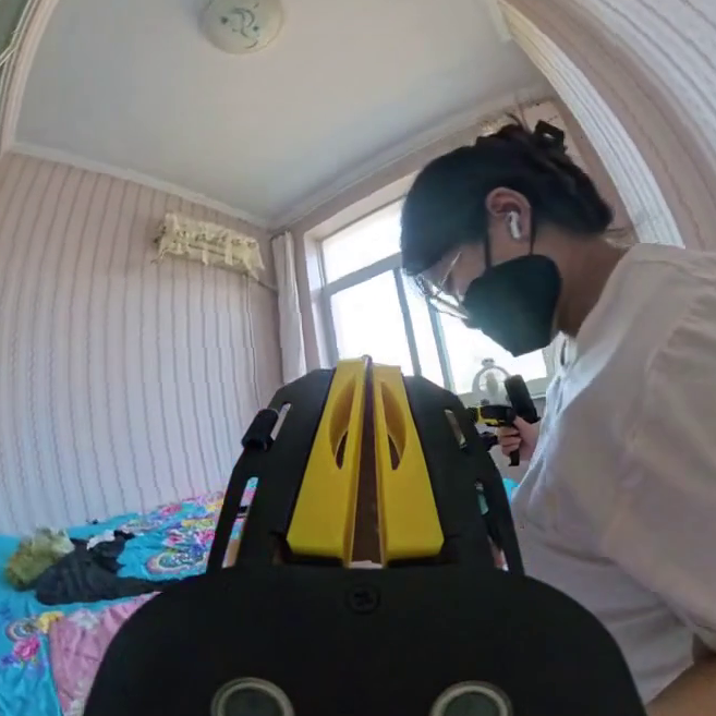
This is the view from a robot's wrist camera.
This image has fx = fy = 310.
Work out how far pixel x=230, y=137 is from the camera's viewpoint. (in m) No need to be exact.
2.22 metres
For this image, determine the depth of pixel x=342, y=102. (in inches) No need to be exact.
85 inches
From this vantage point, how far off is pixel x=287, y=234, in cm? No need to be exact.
344 centimetres
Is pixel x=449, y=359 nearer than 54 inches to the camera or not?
No
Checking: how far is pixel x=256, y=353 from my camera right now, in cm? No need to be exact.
316 centimetres
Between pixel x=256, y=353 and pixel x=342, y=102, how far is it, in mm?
2579 millimetres
